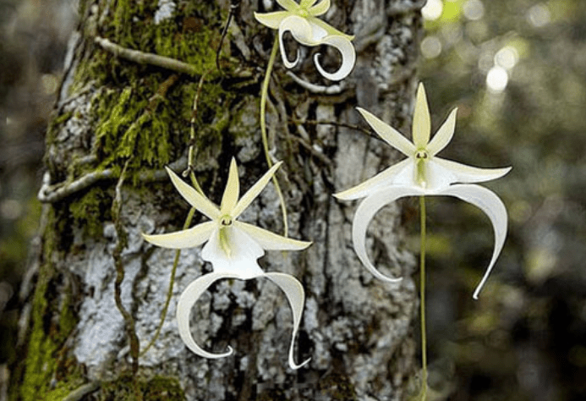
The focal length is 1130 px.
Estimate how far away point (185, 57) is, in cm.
74.5
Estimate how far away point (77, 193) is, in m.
0.754
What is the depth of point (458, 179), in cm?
60.9
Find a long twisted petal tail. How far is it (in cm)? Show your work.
Location: (490, 211)
Edge pixels: (474, 185), (477, 299)
Apparent size = √((477 - 474)² + (299 - 185)²) = 114 px
Real size ≈ 6.0 cm
Distance from the camera = focal length · real size / apparent size = 1130 · 6.0 / 114 = 59.5 cm
